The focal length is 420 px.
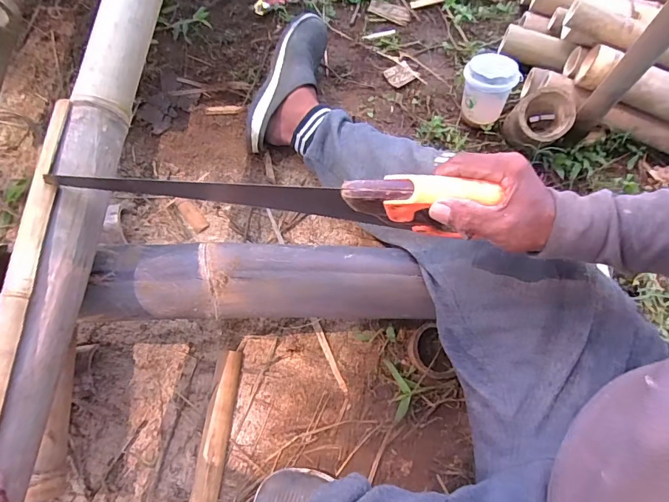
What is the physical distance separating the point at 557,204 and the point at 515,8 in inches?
26.77

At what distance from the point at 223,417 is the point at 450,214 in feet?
1.43

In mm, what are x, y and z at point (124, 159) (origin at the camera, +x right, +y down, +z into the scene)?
(-383, -168, 762)

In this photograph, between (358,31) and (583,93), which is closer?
(583,93)

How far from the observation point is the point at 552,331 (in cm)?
41.9

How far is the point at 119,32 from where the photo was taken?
497 millimetres

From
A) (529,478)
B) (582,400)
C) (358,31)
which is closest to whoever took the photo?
(529,478)

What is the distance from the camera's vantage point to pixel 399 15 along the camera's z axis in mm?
875

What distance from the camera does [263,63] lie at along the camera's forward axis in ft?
2.73

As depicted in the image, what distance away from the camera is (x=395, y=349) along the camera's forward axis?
0.63 meters

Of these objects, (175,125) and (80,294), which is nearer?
(80,294)

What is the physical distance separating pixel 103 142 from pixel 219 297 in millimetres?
218

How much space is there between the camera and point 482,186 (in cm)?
35.7

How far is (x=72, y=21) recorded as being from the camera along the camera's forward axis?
34.97 inches

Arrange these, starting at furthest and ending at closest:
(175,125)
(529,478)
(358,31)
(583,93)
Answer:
(358,31) > (175,125) > (583,93) > (529,478)

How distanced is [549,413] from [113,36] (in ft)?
2.05

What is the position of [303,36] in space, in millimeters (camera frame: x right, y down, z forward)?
(-53, -371, 724)

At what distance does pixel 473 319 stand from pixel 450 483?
10.52 inches

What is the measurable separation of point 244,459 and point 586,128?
76.5 centimetres

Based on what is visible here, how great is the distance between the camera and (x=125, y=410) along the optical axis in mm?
605

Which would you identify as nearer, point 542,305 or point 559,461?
point 559,461

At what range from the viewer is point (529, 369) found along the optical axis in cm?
42.1

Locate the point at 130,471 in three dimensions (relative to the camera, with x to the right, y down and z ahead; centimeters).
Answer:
(-28.1, 30.4, 57.6)
